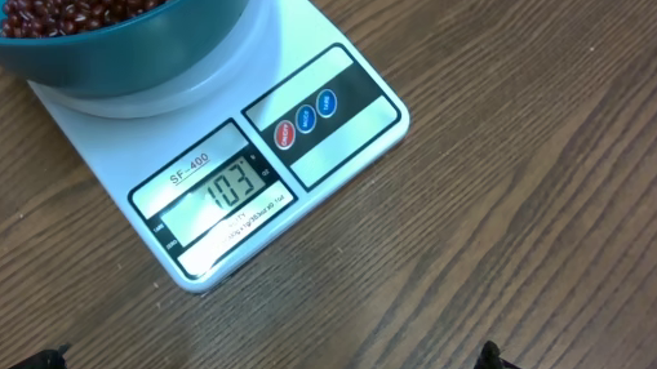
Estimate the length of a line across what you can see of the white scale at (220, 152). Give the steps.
Actual span: about 15.0 cm
Edges: (109, 195), (333, 27)
Span in pixels = sqrt((333 - 109)^2 + (195 - 27)^2) = 280 px
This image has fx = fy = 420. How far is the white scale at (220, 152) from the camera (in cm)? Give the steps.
Depth = focal length * actual span / span in pixels = 420 * 15.0 / 280 = 22.5 cm
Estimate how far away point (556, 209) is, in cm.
22.4
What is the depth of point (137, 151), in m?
0.215
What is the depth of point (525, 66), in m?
0.246
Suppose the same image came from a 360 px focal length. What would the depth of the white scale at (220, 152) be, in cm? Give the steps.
Depth = focal length * actual span / span in pixels = 360 * 15.0 / 280 = 19.3 cm
